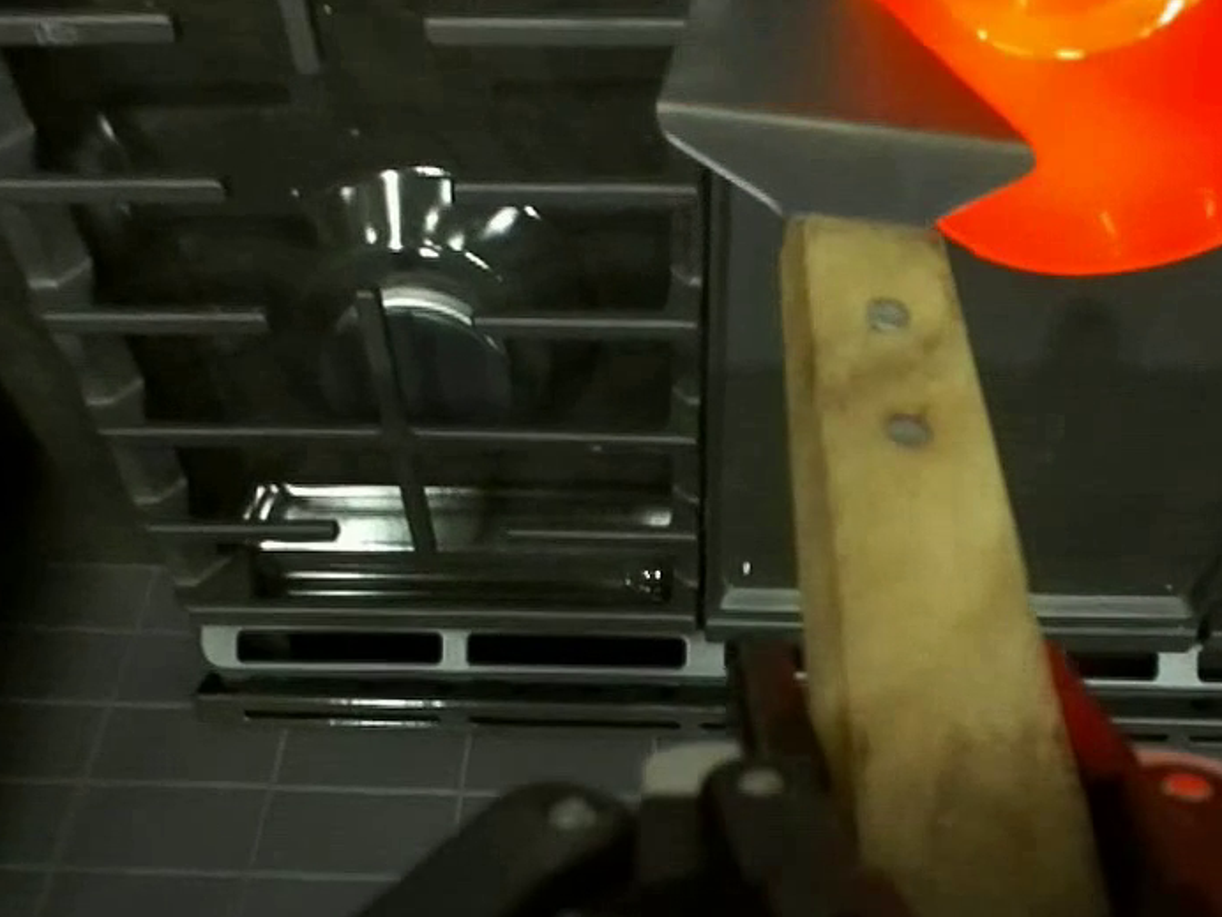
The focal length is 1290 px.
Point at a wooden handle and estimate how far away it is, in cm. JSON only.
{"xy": [931, 700], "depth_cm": 14.9}
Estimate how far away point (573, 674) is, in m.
0.647
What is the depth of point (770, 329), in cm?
48.1
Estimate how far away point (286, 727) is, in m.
0.681
